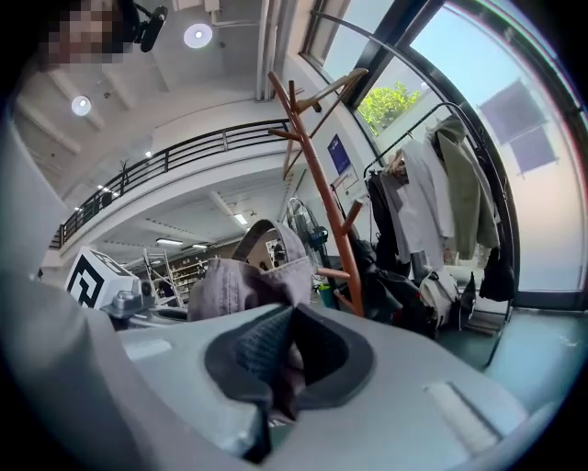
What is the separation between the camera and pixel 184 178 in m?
1.791

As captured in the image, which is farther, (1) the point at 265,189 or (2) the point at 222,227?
(2) the point at 222,227

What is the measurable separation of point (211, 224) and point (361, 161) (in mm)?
4197

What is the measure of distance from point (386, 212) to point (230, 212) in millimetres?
3609

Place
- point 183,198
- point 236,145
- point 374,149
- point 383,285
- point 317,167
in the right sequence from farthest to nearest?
point 236,145 > point 183,198 > point 374,149 > point 317,167 > point 383,285

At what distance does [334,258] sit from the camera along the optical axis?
1.675 meters

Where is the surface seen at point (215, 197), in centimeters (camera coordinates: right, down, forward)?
(-164.1, -81.7, 256.0)

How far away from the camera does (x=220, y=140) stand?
2184mm

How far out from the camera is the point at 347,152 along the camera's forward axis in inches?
54.80

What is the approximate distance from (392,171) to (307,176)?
206.5 cm

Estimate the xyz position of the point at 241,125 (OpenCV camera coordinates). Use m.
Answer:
(-1.116, -2.289, 2.291)

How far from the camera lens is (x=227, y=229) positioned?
4.007 meters

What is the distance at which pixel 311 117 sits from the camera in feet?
5.744

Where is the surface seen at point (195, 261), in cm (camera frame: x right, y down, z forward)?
(-321.5, 78.4, 385.7)

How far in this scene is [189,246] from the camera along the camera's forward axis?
375.5 cm

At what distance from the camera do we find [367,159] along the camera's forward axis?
1278 millimetres

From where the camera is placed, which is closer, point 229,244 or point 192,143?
point 192,143

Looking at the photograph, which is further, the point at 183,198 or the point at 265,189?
the point at 265,189

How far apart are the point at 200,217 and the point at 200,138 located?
203.9cm

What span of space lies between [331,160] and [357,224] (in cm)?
93.0

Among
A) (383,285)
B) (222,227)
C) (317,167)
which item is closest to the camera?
(383,285)

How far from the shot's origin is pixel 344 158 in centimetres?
148.6

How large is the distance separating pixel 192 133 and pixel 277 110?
198.9 centimetres
